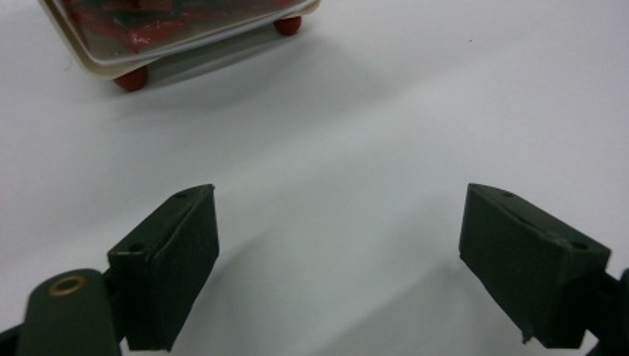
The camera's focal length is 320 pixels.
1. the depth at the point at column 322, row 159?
13.6 centimeters.
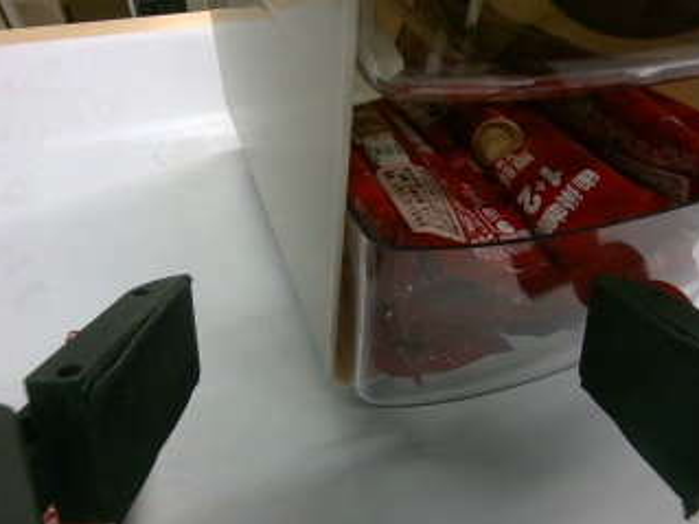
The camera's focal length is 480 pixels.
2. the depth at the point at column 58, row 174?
22.2 centimeters.
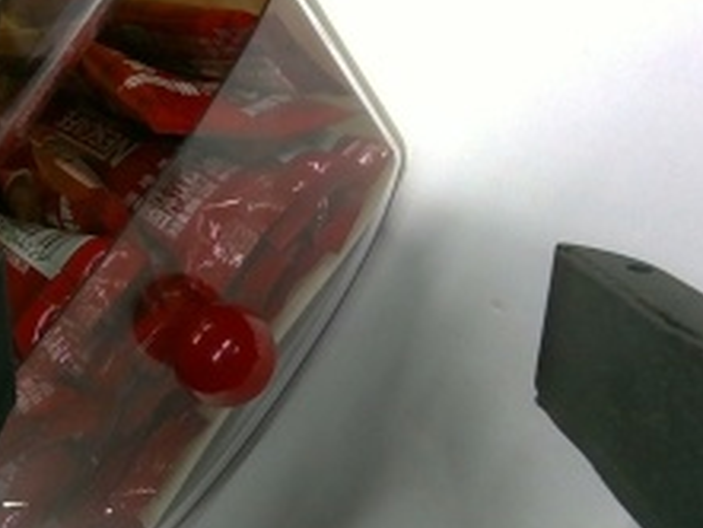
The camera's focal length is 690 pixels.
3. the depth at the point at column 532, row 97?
18.3 centimeters.
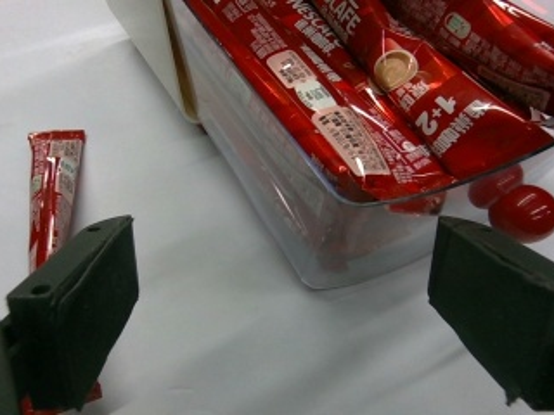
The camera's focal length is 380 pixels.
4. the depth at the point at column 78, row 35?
28.5 centimeters.
